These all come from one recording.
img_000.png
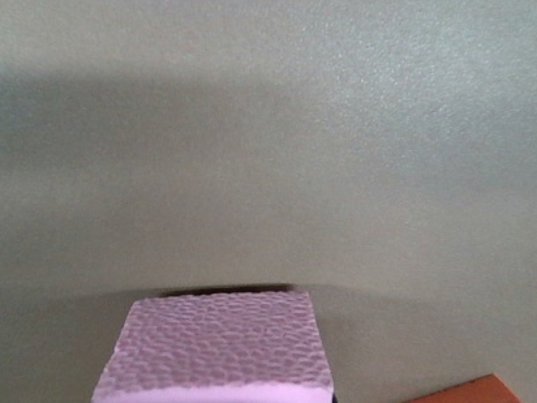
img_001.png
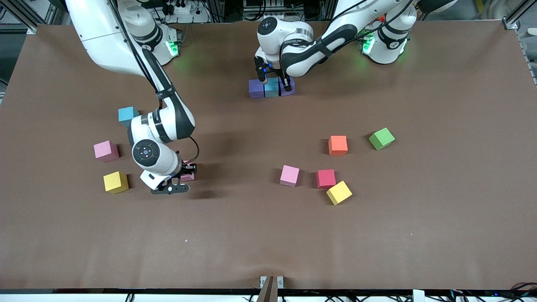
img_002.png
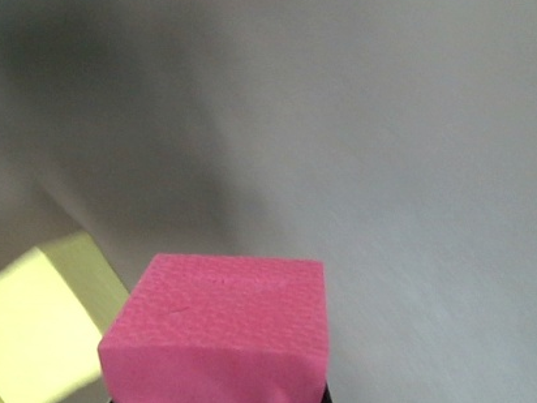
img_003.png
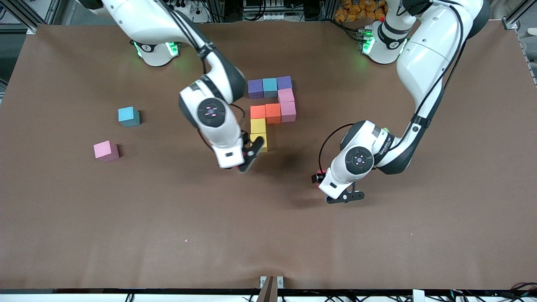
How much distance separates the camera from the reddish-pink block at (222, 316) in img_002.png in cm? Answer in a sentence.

Along the camera's viewing axis, the reddish-pink block at (222, 316) in img_002.png is 13.6cm out.

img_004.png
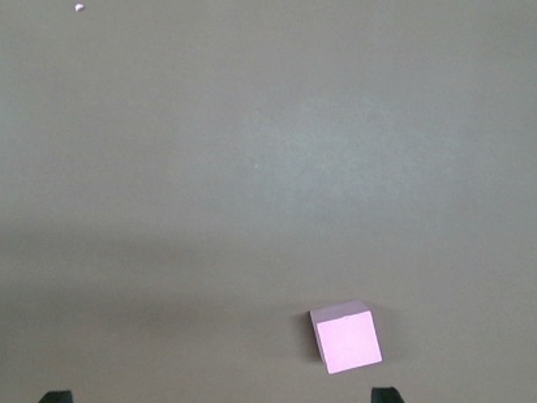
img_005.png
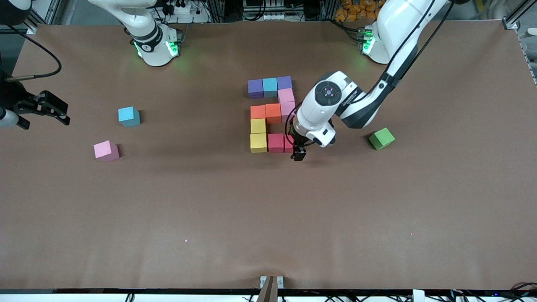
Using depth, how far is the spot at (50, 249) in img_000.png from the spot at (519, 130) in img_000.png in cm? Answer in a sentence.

The segment joining the spot at (50, 249) in img_000.png and the spot at (519, 130) in img_000.png has a length of 17.1cm.

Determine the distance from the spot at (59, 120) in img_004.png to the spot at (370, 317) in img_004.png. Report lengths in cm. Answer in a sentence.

The Euclidean distance from the spot at (59, 120) in img_004.png to the spot at (370, 317) in img_004.png measures 42.3cm.

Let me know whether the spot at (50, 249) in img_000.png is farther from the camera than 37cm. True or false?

False

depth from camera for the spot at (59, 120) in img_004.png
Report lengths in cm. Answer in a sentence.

Looking through the camera, the spot at (59, 120) in img_004.png is about 58.7cm away.

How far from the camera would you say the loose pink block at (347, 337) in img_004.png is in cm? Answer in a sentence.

The distance from the camera to the loose pink block at (347, 337) in img_004.png comes out to 55.5cm.

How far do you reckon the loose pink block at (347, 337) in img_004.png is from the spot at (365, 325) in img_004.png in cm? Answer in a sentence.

A straight line from the loose pink block at (347, 337) in img_004.png to the spot at (365, 325) in img_004.png would be 2.4cm long.

